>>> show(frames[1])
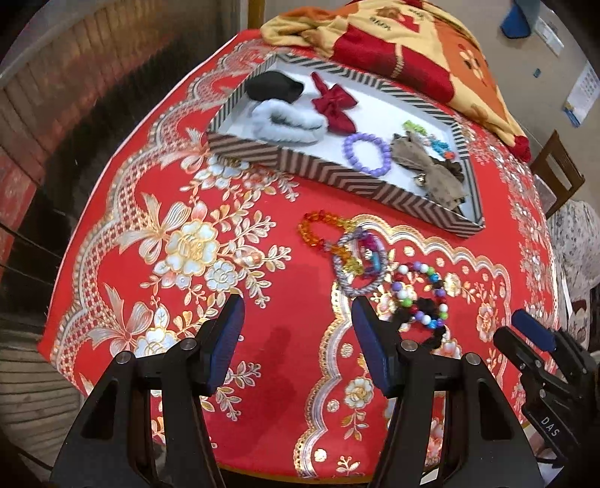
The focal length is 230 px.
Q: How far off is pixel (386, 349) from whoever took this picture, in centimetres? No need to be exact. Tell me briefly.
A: Roughly 8 cm from the viewpoint.
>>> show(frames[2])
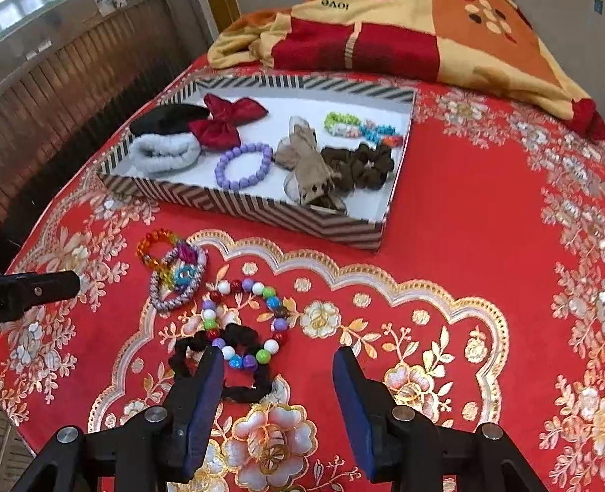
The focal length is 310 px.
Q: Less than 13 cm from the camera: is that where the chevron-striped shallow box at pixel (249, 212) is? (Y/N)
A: N
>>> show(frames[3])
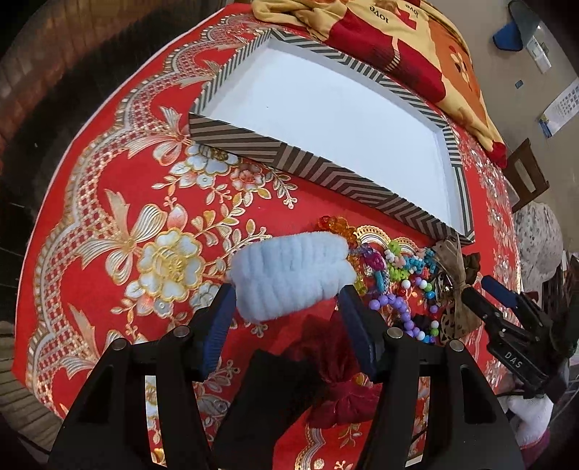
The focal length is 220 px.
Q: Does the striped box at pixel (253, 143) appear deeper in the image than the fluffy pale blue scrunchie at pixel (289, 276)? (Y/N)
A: Y
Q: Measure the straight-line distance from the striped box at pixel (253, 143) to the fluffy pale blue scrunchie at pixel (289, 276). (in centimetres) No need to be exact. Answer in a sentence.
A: My estimate is 10 cm.
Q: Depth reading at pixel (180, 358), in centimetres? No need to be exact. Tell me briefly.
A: Maybe 6 cm.
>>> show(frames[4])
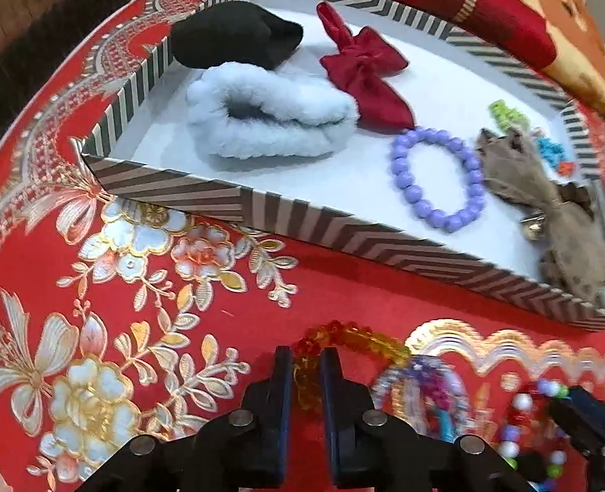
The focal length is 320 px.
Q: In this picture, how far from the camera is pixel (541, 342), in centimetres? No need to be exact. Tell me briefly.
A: About 15 cm from the camera.
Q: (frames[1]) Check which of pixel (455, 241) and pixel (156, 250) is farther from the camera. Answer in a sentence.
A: It's pixel (455, 241).
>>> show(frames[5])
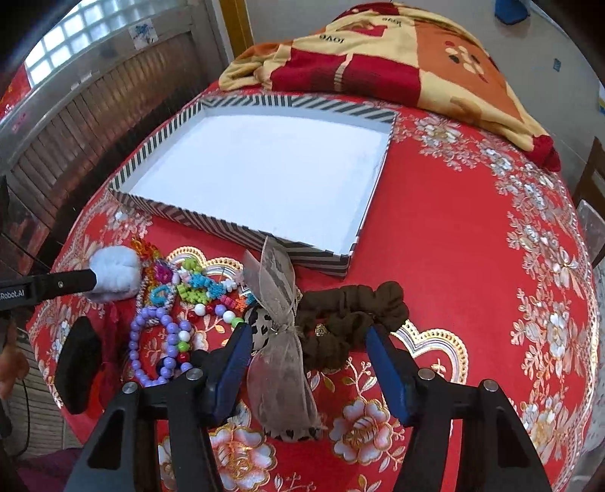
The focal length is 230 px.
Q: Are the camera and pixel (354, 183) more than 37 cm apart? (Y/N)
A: N
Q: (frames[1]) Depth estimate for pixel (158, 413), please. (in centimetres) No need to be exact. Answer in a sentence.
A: Pixel (158, 413) sits about 13 cm away.
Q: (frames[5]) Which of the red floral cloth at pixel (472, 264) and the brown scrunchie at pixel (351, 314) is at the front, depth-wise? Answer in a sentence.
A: The brown scrunchie is closer to the camera.
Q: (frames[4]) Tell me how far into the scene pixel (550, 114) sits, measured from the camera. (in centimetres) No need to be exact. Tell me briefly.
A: About 24 cm from the camera.
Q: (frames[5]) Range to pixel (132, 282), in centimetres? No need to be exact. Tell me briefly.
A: About 17 cm.
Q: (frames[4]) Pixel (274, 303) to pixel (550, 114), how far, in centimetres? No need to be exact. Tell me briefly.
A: Roughly 33 cm in a straight line.
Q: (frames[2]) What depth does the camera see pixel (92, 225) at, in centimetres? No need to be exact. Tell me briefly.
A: Estimated at 30 cm.
